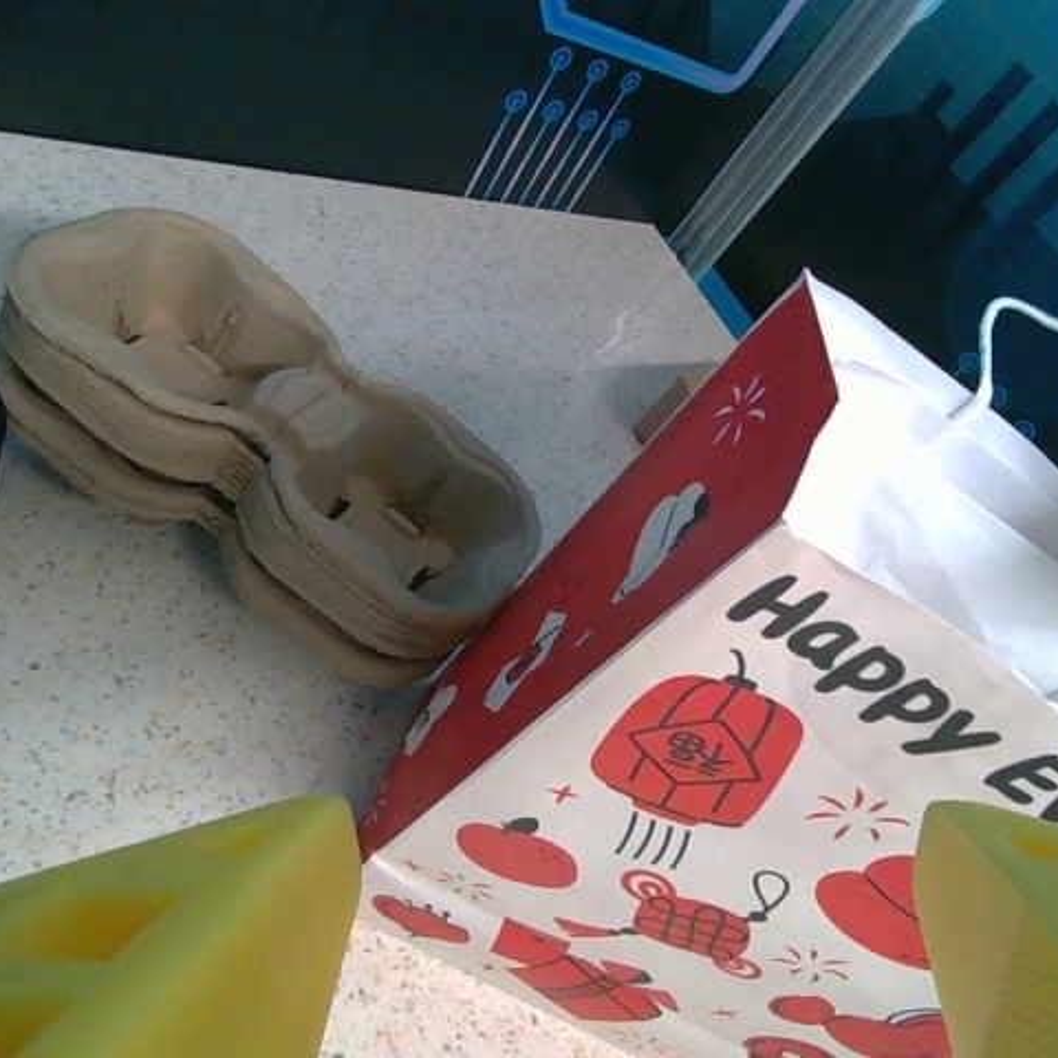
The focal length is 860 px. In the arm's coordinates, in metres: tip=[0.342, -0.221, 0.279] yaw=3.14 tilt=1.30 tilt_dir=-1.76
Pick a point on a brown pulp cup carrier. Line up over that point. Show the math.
Brown pulp cup carrier: at (278, 463)
Where the gripper would land: below the picture
Offset right in the picture ≈ -0.044 m
Offset up in the picture ≈ 0.190 m
Picture right, in the arm's axes = (cos(yaw), sin(yaw)) = (cos(3.14), sin(3.14)) = (-1.000, 0.002)
Picture up, in the arm's axes = (-sin(yaw), cos(yaw)) = (-0.002, -1.000)
Move = offset right · picture right + offset up · picture up = -0.044 · (-1.000, 0.002) + 0.190 · (-0.002, -1.000) = (0.044, -0.190) m
Goal = tip + move = (0.342, -0.221) + (0.044, -0.190) = (0.386, -0.411) m
Distance to move = √(0.044² + (-0.190)²) = 0.195 m
Lined up to begin with (within 0.02 m)? 0.195 ≥ 0.02, so no
